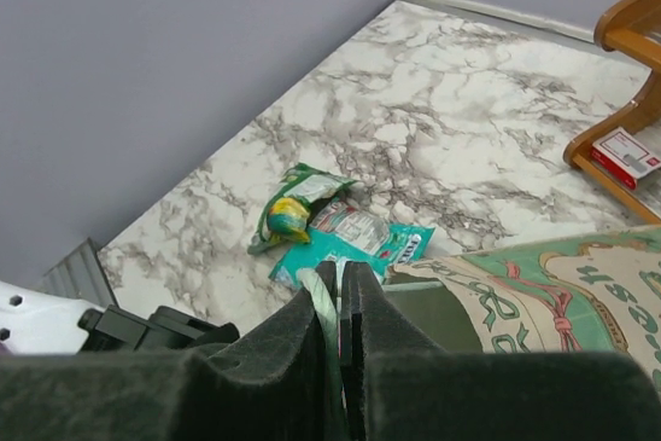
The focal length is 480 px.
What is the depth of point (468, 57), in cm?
71.9
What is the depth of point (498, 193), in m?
0.55
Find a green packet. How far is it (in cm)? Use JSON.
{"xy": [284, 219], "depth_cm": 55.2}
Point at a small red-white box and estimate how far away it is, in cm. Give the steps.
Location: (624, 158)
Edge pixels: (599, 139), (655, 180)
Span in pixels = sqrt((655 - 599)**2 + (180 - 139)**2) = 69 px
True span ~ 7.0 cm
Depth = focal length * true span / span in pixels = 480 * 7.0 / 69 = 48.7 cm
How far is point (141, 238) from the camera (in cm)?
75.5
